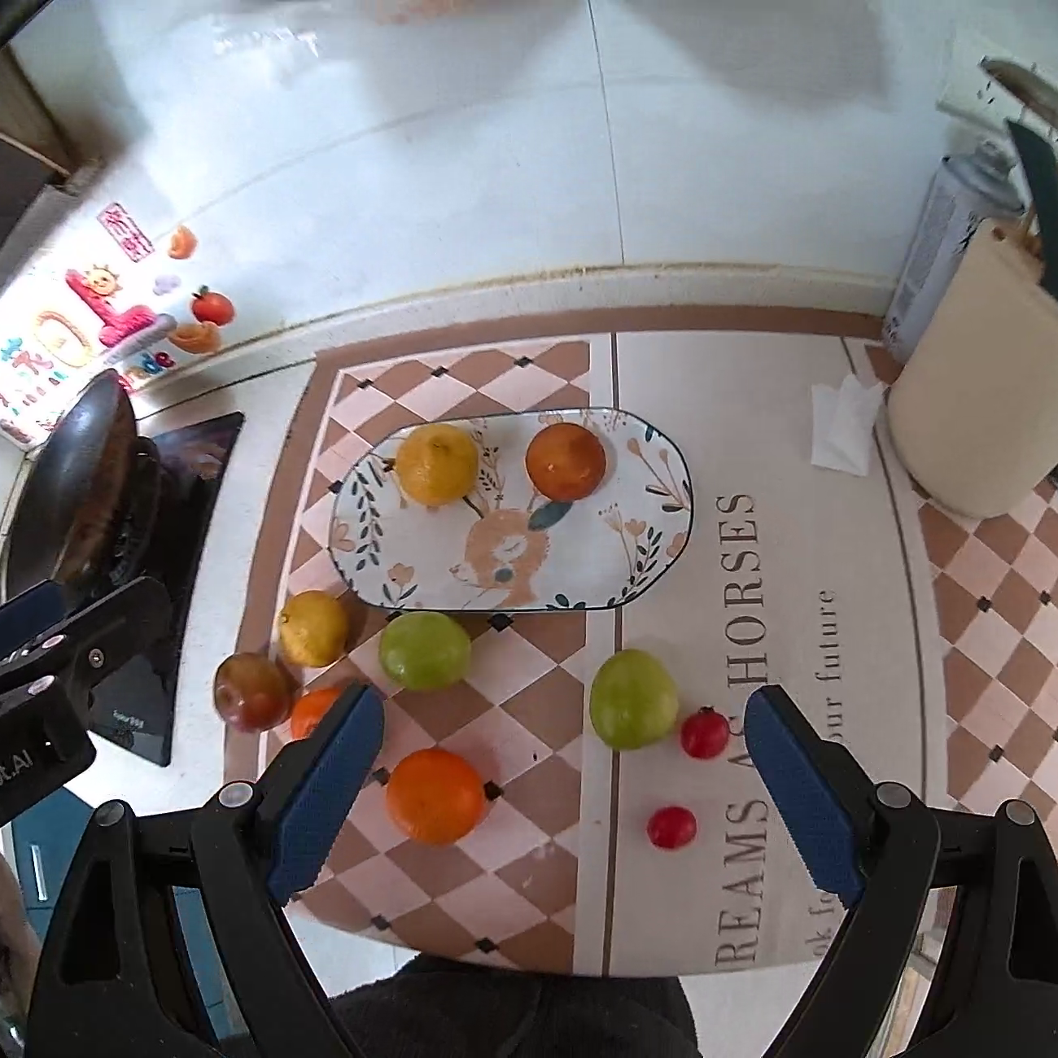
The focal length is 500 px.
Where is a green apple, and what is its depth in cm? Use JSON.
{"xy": [636, 696], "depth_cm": 27.7}
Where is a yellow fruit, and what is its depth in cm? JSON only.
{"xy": [436, 465], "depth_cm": 33.6}
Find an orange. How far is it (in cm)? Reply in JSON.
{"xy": [432, 791], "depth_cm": 27.4}
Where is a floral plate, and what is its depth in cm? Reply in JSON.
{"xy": [504, 548], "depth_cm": 36.5}
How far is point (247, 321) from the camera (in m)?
0.443
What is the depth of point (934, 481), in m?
0.317
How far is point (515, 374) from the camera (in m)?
0.435
